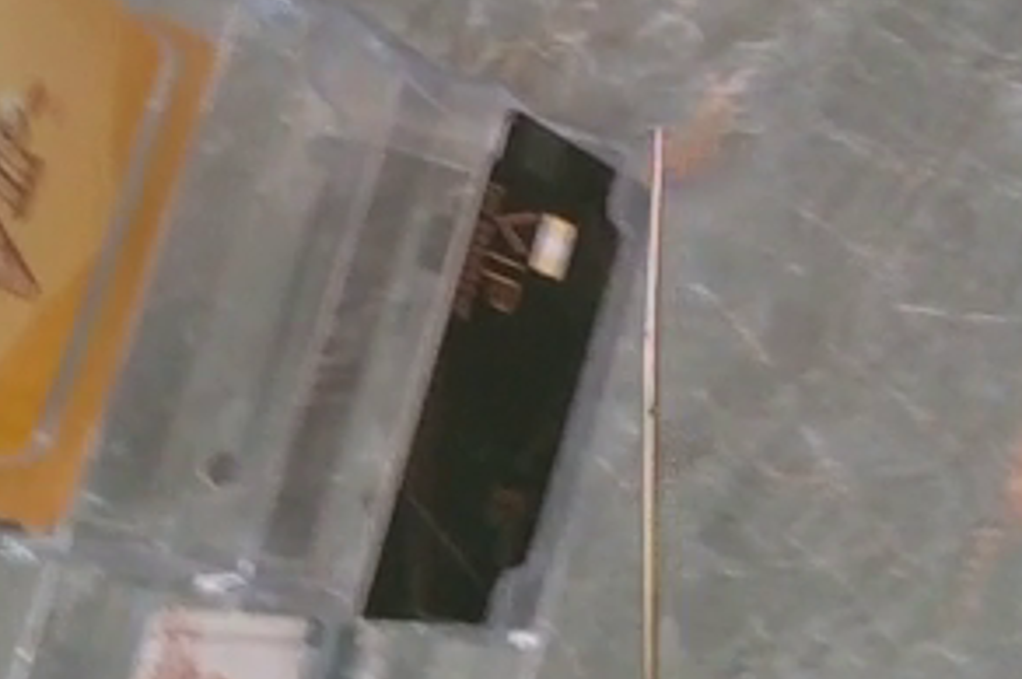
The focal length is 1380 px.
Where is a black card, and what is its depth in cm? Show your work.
Position in the image: (544, 246)
Edges: (437, 621), (573, 143)
Size in the image = √((573 - 437)² + (621 - 143)²) = 497 px
Physical size ≈ 9.6 cm
Depth = focal length · physical size / size in the image = 1380 · 9.6 / 497 = 26.7 cm
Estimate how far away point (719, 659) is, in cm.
28.3
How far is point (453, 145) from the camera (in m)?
0.285
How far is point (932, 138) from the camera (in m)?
0.298
